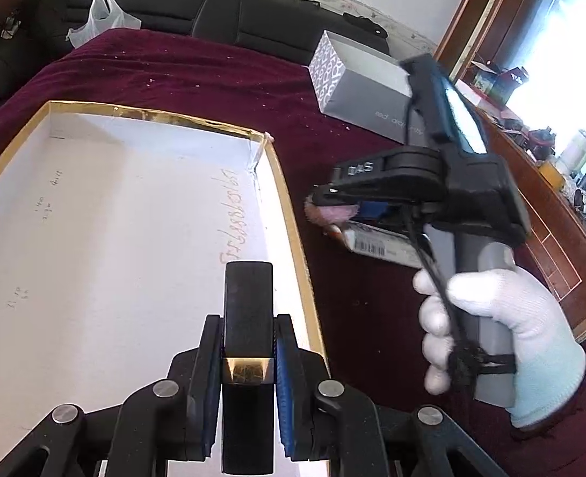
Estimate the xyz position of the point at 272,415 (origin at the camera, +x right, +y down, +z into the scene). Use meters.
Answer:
(-0.005, 0.056, 0.094)

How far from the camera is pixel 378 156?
191 mm

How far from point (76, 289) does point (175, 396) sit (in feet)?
0.491

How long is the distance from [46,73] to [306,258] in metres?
0.419

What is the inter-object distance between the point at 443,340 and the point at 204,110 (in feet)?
1.222

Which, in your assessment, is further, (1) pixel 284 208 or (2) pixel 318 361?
(1) pixel 284 208

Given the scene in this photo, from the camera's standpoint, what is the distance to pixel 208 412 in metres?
0.072

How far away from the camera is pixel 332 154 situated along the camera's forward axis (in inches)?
17.18

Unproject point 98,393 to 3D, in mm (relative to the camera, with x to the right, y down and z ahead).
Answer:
(-103, 85, 141)

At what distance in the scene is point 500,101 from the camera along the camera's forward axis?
46.87 inches

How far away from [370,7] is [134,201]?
1.829 meters

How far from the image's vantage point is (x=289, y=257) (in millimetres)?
230

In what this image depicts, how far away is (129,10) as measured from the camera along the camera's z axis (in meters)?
1.023

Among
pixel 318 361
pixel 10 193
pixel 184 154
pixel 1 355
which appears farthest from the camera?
pixel 184 154

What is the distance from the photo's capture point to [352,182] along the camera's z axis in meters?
0.202

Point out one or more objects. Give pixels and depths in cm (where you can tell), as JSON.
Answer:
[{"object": "gold band", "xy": [248, 370]}, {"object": "pink fluffy clip", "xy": [337, 214], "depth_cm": 28.8}, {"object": "black sofa", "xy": [189, 8], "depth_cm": 111.6}]

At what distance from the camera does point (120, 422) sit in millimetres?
58

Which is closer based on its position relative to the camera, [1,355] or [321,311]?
[1,355]
